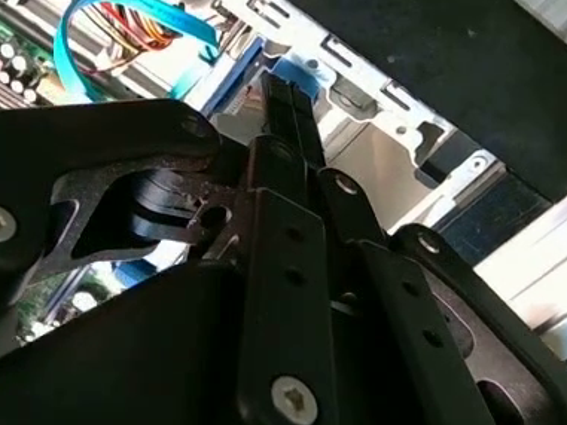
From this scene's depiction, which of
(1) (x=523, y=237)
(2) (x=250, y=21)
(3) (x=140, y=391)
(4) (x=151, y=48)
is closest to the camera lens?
(3) (x=140, y=391)

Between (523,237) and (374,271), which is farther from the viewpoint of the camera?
(523,237)

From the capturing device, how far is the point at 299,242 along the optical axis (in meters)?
0.095

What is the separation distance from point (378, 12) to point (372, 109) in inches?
1.65

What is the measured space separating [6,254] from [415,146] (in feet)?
0.479

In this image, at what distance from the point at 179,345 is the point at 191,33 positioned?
6.96 inches

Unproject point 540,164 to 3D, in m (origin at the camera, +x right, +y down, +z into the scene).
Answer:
(0.075, -0.014, 0.175)

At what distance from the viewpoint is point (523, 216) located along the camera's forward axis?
18.6cm

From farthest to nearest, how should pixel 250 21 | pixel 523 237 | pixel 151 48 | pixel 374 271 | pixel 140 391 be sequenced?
pixel 523 237 > pixel 151 48 > pixel 250 21 > pixel 374 271 > pixel 140 391

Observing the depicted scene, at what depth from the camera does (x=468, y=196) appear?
0.188 metres

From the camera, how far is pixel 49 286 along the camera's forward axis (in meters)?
0.440

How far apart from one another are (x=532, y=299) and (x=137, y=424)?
0.417 metres

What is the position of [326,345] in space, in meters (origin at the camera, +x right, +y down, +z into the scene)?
(0.005, 0.017, 0.077)

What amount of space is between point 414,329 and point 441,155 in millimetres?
105

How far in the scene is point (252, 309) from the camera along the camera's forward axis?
76mm

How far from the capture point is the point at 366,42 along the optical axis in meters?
0.158

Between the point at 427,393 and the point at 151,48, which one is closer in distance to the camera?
the point at 427,393

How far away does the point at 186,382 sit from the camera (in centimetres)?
7.1

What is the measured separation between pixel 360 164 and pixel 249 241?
0.250 metres

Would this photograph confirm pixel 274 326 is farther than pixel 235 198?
No

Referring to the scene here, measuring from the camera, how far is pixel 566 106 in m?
0.164

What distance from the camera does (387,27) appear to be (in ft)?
0.509

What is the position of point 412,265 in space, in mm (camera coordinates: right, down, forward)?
(22, 9, 105)
